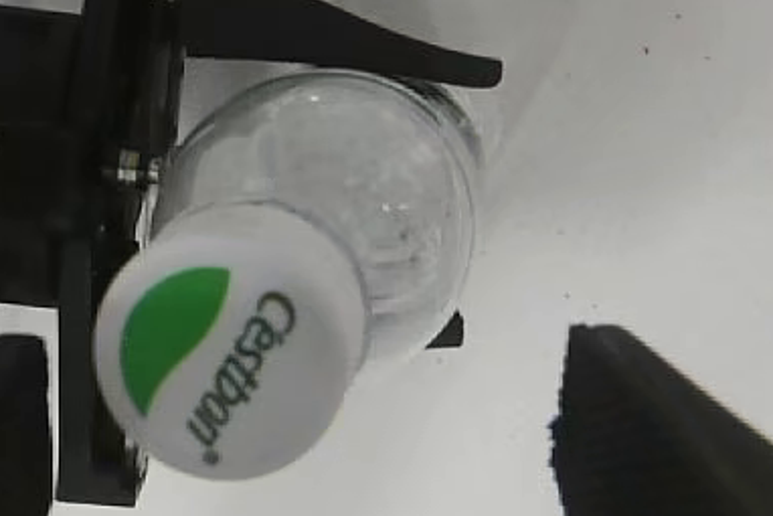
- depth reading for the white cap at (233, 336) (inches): 5
